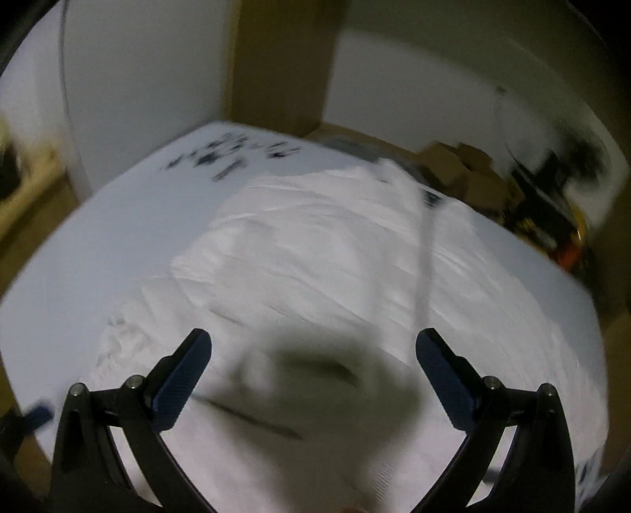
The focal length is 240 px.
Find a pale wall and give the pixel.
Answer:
(145,79)

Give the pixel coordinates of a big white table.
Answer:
[98,252]

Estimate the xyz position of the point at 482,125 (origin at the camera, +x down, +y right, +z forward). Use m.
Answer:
(-0.881, 1.127, 1.135)

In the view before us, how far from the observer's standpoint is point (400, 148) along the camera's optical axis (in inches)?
56.06

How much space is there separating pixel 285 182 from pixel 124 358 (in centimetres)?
28.0

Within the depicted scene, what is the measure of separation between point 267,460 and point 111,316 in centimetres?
21.7

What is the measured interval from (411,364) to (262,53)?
102.8cm

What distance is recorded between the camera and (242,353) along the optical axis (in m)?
0.176

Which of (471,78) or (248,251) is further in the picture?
(471,78)

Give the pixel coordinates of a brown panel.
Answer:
[281,63]

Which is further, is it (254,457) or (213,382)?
(213,382)

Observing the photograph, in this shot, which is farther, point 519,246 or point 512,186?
point 512,186

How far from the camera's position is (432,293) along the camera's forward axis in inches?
10.00

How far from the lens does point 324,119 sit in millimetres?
1643

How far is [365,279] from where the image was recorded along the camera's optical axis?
0.805ft

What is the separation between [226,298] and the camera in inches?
8.01

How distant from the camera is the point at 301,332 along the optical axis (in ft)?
0.651

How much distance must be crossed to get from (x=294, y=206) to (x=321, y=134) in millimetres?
1276

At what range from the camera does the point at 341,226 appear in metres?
0.285

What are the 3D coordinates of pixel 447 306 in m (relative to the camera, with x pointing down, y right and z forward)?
(0.058, 0.159, 0.252)
